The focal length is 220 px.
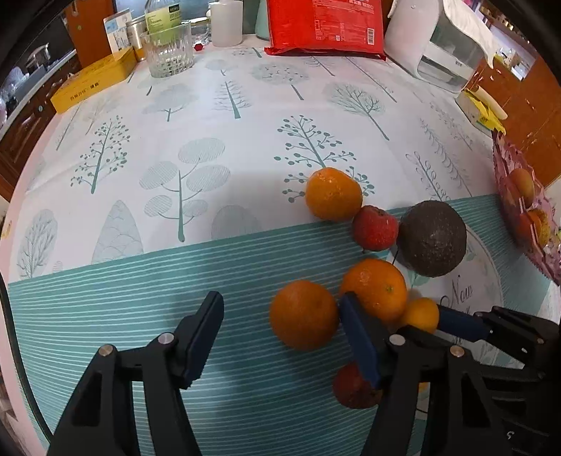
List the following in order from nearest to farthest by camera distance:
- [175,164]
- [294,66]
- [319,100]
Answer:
[175,164] → [319,100] → [294,66]

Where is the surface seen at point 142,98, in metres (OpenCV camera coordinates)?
(-0.194, -0.188, 0.226)

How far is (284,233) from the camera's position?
0.523 ft

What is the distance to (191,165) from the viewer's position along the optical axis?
7.01 inches

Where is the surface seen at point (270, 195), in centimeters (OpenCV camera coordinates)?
(-0.8, -2.6, 17.2)

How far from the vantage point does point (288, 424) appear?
0.102 m

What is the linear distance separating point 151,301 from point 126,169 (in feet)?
0.432

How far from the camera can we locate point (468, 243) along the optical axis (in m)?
0.178

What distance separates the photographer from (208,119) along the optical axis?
0.207 metres

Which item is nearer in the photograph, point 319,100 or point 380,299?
point 380,299

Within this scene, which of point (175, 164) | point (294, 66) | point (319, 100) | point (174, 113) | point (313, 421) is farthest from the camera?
point (294, 66)

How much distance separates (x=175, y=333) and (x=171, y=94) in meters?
0.290

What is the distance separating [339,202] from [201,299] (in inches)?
4.35

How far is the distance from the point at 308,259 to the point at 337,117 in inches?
6.91

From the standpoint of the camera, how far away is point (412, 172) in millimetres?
207

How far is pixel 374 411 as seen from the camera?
108mm

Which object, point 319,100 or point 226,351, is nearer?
point 226,351

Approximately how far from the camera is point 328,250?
157 millimetres

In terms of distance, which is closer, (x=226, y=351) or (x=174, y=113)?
(x=226, y=351)

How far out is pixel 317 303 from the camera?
0.351 ft

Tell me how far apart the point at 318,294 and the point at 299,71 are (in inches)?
12.75

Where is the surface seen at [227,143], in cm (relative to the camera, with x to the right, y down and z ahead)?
(-4.9, -8.0, 19.3)

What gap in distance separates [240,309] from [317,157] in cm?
14.6
